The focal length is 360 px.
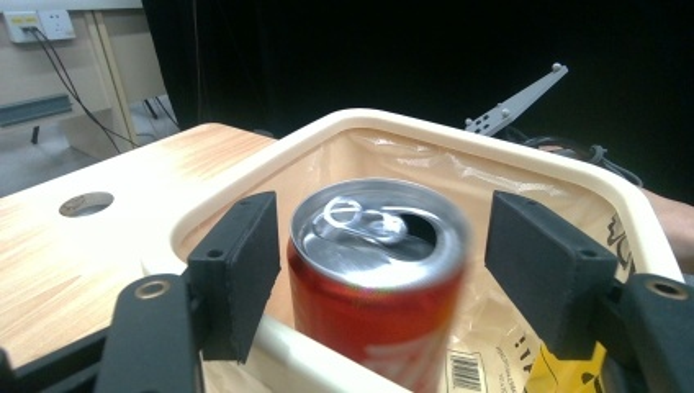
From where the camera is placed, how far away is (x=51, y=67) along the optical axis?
1.213 meters

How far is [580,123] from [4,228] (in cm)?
109.4

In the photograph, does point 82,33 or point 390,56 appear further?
point 82,33

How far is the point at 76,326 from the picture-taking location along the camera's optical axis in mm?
250

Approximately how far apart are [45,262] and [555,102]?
3.422 ft

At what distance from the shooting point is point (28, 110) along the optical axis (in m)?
1.203

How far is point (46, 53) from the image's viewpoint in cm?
115.6

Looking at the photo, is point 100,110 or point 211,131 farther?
point 100,110

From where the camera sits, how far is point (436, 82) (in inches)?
42.81

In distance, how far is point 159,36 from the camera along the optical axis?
4.075ft

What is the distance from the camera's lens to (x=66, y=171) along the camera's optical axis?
63.82 inches

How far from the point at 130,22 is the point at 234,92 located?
0.465 metres

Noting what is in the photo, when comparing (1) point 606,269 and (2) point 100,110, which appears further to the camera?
(2) point 100,110

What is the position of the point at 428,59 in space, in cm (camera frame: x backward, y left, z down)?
(-107.2, -24.4, -41.4)

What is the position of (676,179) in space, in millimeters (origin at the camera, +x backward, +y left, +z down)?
(-823, -769, -41)

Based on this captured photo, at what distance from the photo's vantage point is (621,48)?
787mm

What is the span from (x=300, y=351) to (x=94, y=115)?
1.669m
